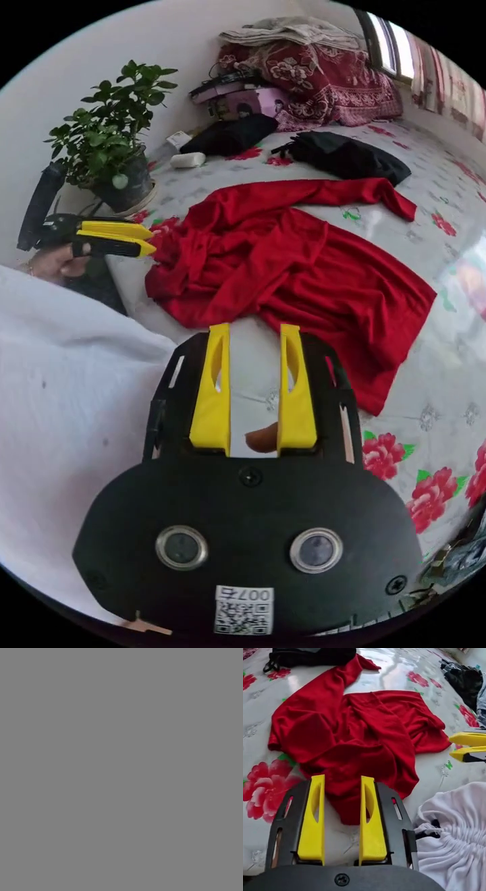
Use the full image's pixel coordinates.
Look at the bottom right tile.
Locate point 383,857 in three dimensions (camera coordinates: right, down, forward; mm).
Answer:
(11, 46, 61)

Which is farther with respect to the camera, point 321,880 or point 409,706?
point 409,706

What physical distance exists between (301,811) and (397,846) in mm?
63

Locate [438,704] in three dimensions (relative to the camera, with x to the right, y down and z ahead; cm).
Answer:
(30.7, -26.3, 46.5)

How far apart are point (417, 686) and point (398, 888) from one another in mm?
613

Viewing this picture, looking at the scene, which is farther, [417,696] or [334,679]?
[417,696]

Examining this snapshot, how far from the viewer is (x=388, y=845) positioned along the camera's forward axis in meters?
0.066

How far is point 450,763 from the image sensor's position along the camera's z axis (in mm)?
350

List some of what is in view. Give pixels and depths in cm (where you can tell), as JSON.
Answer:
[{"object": "black garment", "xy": [310, 651]}, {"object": "red long sleeve", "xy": [353, 735], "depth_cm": 26.7}]

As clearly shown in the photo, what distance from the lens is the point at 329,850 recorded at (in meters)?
0.185

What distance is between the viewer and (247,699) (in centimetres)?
23.8

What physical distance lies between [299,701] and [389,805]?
302mm

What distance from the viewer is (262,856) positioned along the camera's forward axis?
0.145 metres

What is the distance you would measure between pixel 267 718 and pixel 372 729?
0.240 m

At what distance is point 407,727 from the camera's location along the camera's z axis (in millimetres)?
335

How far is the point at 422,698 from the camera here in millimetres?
420

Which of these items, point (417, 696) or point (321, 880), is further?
point (417, 696)

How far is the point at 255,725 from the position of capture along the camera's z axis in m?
0.223
